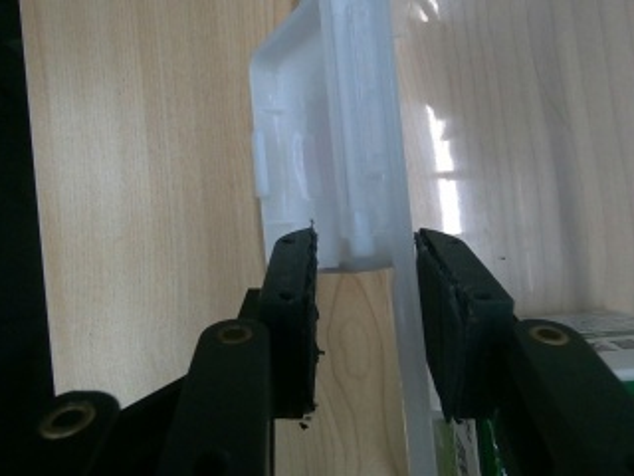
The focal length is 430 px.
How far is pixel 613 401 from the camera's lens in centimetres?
5.3

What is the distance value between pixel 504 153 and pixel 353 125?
131mm

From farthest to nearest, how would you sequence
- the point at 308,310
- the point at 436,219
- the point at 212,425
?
the point at 436,219
the point at 308,310
the point at 212,425

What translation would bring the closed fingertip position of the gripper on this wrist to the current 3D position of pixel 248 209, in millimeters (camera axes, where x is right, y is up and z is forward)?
(-41, 19, 71)

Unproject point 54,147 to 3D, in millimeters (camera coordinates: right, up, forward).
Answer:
(-114, 39, 190)

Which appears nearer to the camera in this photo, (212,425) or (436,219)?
(212,425)

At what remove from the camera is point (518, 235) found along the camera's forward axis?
0.17 m

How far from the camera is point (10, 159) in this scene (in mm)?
243

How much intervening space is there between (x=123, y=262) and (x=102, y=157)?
0.153ft

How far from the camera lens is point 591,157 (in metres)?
0.17

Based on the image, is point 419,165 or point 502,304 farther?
point 419,165

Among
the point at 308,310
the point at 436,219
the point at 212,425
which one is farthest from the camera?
the point at 436,219

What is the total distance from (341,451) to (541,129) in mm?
156

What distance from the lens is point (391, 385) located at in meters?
0.18

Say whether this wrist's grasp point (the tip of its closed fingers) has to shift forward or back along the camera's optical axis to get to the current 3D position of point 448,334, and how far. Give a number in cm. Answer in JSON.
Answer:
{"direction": "back", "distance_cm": 3.4}

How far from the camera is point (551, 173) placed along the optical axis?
6.83 inches

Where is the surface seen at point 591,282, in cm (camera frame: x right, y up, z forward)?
(11.2, -1.8, 17.1)

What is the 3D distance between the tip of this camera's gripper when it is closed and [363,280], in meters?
0.07

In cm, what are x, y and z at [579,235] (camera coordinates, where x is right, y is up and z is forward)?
(10.7, 0.1, 17.2)

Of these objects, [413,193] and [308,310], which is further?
[413,193]

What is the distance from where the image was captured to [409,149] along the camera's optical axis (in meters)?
0.18

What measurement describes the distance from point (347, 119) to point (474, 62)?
0.14 meters

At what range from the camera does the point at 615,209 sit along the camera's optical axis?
171 millimetres

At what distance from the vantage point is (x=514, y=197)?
0.17 m

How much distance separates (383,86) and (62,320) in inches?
7.06

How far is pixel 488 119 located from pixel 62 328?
0.20 metres

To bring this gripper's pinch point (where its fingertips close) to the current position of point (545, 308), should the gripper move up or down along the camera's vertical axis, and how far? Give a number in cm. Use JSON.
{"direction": "down", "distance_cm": 2.2}
